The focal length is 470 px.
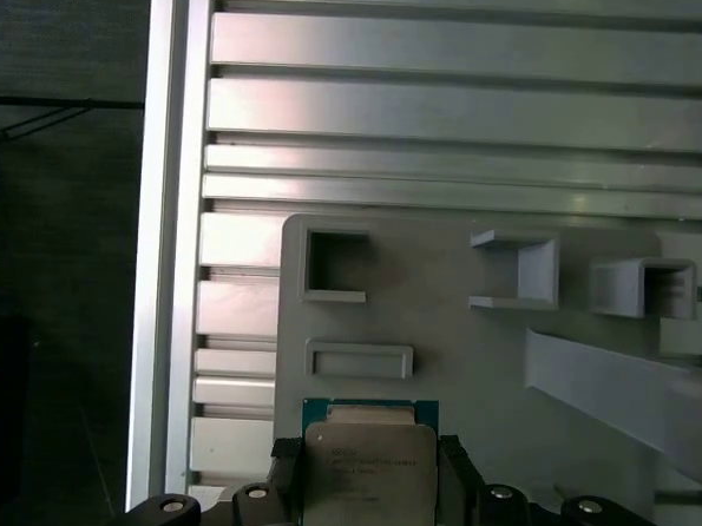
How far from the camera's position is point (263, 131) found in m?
0.28

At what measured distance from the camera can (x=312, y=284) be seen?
239 millimetres

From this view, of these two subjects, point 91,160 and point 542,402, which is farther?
point 91,160

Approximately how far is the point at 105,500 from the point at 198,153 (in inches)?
44.83

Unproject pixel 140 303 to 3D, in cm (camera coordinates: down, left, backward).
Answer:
(2.4, 12.3, -27.0)

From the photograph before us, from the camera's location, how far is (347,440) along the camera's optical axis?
0.15 metres

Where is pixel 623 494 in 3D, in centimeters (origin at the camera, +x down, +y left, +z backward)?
(13.2, -15.6, -26.5)

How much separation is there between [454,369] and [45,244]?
3.847 feet

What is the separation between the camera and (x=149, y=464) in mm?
266

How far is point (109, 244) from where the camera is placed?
1.11m

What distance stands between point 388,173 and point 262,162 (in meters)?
0.07

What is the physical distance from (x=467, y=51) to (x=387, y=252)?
130 millimetres

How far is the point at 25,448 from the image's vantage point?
108.4cm

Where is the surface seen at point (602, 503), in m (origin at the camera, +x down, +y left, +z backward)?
(0.056, -0.058, -0.108)

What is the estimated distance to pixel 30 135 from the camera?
1.13 meters

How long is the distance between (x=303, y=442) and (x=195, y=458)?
0.15 metres

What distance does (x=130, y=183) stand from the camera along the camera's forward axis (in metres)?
1.12

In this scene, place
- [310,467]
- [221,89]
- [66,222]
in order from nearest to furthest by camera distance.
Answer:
1. [310,467]
2. [221,89]
3. [66,222]

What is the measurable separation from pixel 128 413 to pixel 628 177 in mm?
1145

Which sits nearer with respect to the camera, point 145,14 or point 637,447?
point 637,447

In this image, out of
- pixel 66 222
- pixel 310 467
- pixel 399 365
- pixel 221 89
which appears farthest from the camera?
pixel 66 222

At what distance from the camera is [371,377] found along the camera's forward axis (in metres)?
0.26

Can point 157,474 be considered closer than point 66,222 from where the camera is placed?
Yes
